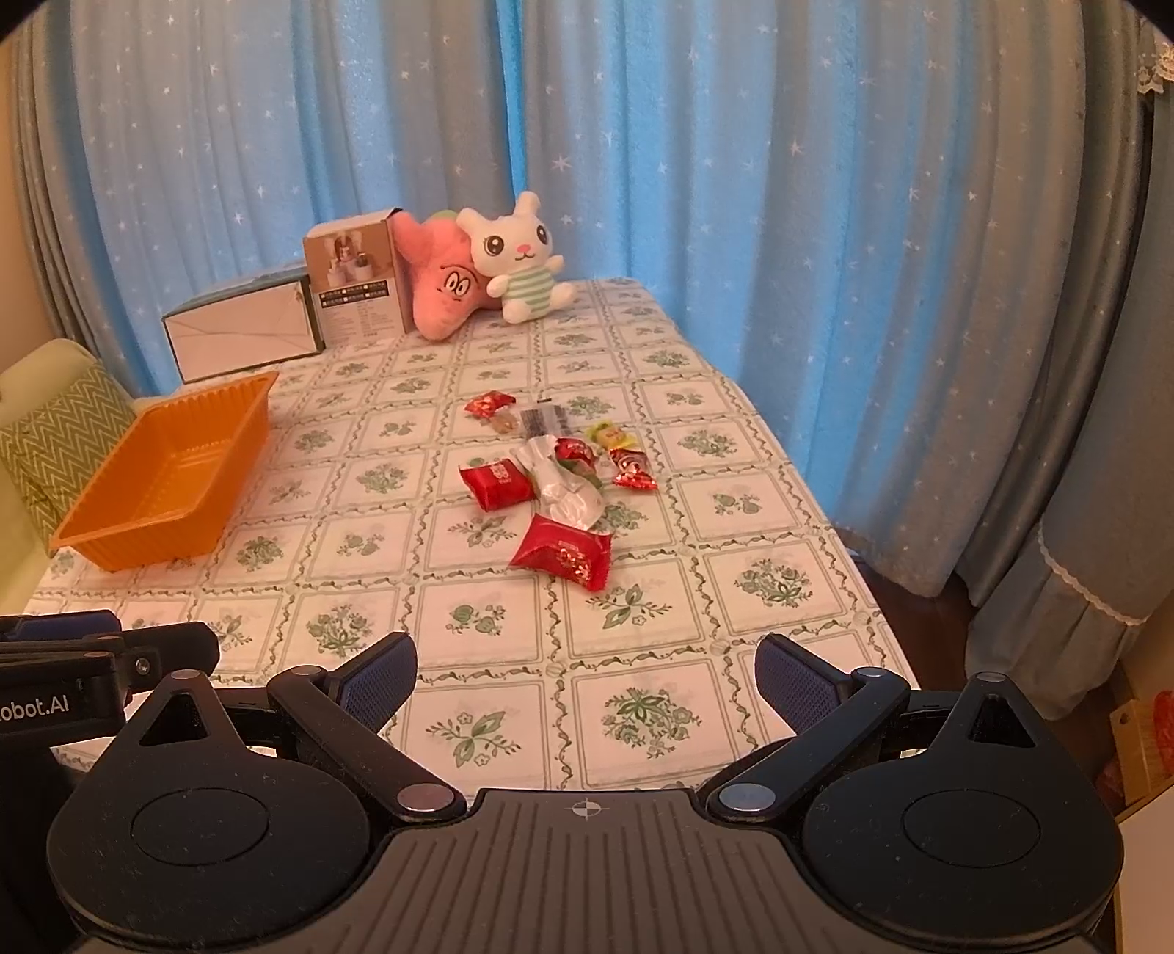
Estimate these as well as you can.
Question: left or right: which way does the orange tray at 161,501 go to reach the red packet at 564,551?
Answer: right

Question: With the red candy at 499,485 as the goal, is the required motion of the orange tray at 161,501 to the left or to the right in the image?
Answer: right

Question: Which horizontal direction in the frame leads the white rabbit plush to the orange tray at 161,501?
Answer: left

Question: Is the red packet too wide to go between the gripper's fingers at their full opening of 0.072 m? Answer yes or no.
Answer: no

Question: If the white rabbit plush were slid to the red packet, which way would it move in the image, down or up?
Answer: down

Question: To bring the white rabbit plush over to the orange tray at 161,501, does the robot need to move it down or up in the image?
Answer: down

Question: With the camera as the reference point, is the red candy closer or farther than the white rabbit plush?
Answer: closer

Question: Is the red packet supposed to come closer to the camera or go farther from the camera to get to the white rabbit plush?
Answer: farther

